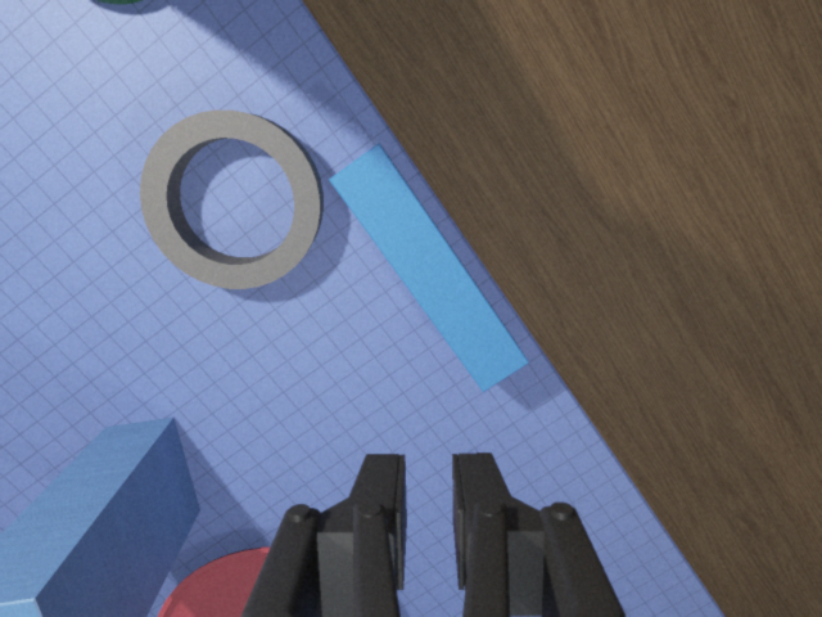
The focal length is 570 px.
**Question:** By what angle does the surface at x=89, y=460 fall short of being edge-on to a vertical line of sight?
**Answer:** 0°

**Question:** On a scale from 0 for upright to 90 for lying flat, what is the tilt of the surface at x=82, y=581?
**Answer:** 0°

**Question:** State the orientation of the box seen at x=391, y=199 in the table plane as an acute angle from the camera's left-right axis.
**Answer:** 55°

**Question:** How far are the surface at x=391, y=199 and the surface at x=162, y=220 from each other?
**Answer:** 5.5 inches

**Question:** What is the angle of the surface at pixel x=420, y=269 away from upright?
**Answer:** 90°

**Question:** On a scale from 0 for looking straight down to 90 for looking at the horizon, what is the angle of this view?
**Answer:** 17°

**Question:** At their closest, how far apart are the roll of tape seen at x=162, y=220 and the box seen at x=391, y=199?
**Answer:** 0.4 inches

